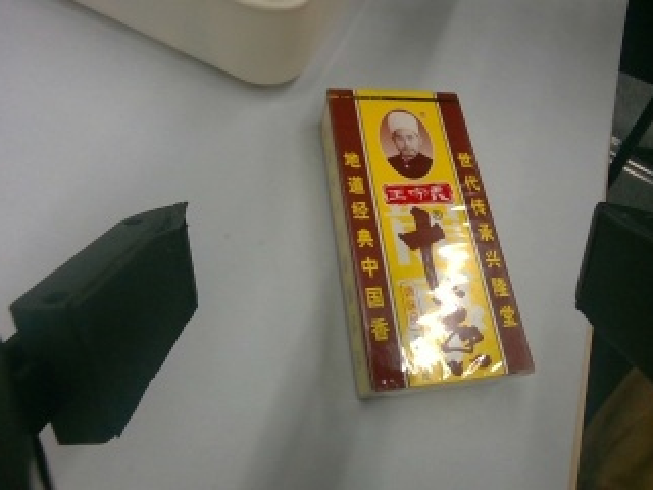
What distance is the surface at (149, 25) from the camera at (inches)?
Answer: 7.4 inches
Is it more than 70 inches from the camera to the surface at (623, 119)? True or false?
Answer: false
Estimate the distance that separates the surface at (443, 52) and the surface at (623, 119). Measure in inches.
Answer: 54.3 inches
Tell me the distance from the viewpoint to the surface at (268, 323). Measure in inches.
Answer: 6.4 inches
